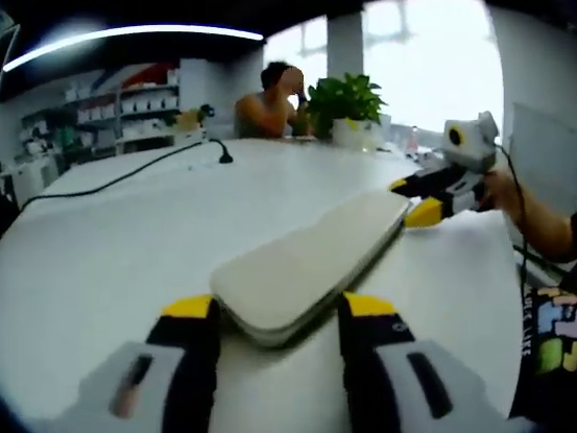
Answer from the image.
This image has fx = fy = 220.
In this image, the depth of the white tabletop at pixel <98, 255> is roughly 5.8in.
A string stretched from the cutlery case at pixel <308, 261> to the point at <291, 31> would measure 166.8in.
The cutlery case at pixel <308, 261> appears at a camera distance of 5.0in.
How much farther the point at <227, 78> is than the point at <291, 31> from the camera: 63.4in.
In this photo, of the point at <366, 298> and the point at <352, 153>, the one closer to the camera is the point at <366, 298>.
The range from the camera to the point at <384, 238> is 6.8in.
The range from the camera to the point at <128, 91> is 118.5in.
